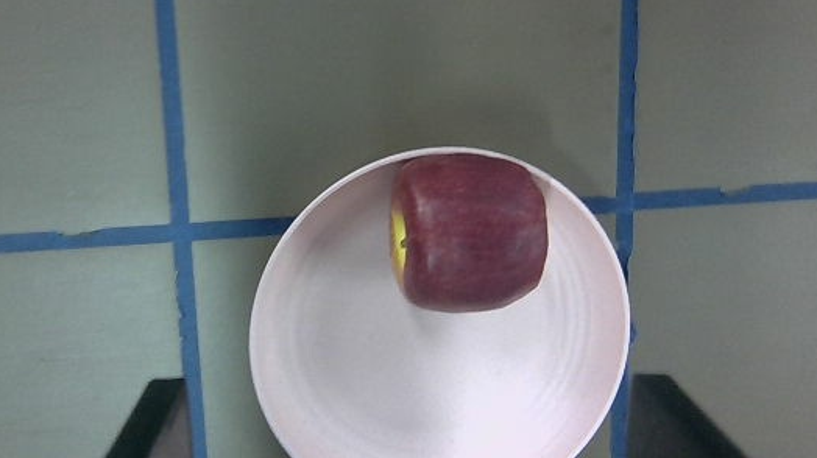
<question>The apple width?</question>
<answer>~7.4 centimeters</answer>
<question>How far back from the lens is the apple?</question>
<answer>~32.1 centimeters</answer>
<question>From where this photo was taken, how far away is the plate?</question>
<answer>~40.9 centimeters</answer>
